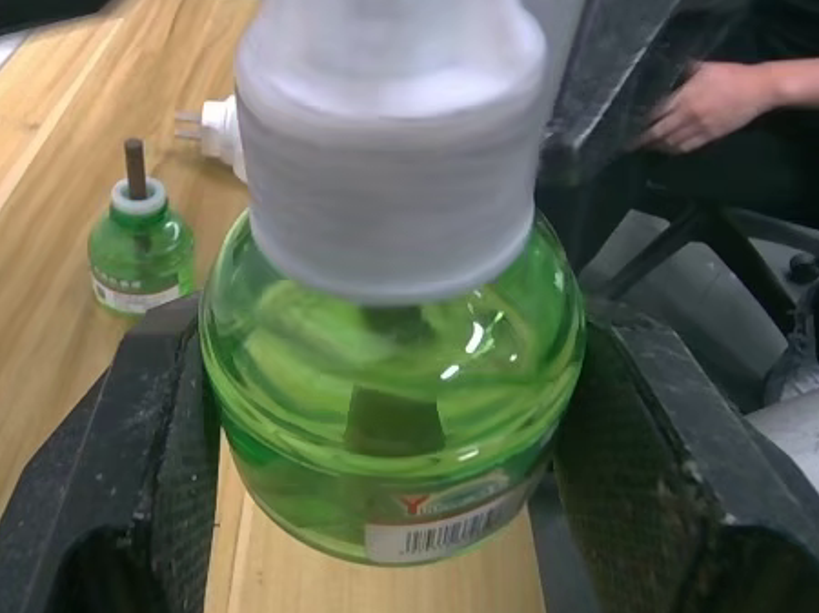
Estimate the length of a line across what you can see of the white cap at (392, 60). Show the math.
True span ≈ 2.5 cm
Opposite edges: (237, 60), (545, 60)
Span in pixels = 545 - 237 = 308 px
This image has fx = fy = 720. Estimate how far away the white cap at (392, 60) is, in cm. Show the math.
Depth = focal length * true span / span in pixels = 720 * 2.5 / 308 = 5.8 cm
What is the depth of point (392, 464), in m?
0.07
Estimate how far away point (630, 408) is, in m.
0.07
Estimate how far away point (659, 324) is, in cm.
7.6
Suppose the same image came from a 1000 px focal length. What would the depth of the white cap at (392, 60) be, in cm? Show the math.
Depth = focal length * true span / span in pixels = 1000 * 2.5 / 308 = 8.1 cm
